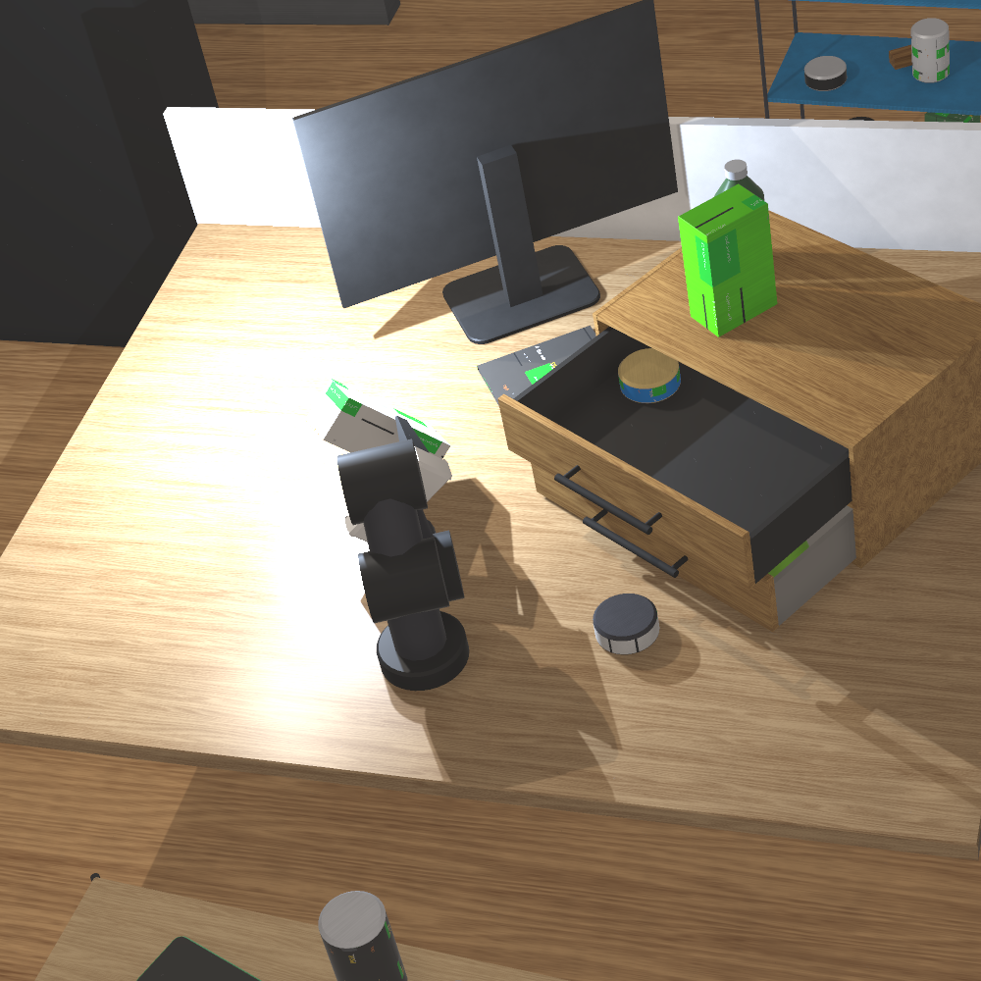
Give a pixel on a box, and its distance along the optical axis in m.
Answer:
(728, 259), 2.884 m

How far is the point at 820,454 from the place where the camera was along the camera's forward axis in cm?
290.4

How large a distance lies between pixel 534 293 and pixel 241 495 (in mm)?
573

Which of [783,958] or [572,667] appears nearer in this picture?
[572,667]

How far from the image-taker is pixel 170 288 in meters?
3.62

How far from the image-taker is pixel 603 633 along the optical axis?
9.336 feet

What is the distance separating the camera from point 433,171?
3245 mm

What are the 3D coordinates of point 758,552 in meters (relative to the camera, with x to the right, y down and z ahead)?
(0.334, 0.078, 2.730)

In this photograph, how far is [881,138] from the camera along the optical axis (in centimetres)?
326.6

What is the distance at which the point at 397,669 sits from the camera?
2856mm

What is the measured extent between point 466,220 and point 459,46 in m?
2.55

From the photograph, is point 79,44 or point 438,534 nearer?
point 438,534

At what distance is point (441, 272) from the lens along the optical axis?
336.4 cm

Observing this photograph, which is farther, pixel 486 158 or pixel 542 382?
pixel 486 158

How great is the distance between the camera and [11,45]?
14.737 feet

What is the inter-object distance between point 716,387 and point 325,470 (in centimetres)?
59.7

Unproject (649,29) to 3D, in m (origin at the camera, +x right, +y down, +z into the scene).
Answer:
(0.234, -0.677, 3.222)

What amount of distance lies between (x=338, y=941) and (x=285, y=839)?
72.56 inches
